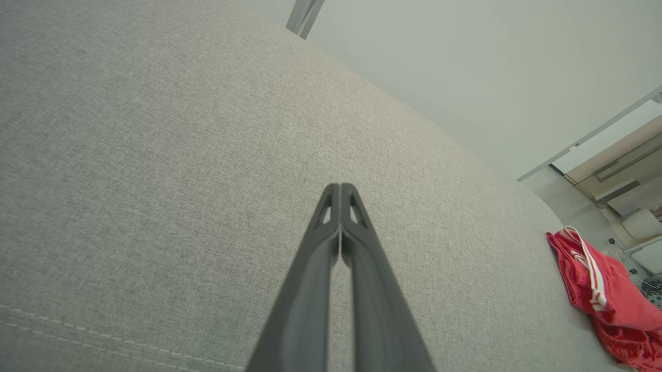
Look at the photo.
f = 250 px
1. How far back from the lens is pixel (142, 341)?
~13 cm
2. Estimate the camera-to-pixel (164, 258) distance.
~15 cm
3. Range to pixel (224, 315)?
~15 cm
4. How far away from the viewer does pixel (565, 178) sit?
~253 cm
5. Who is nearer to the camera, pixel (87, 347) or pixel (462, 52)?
Pixel (87, 347)
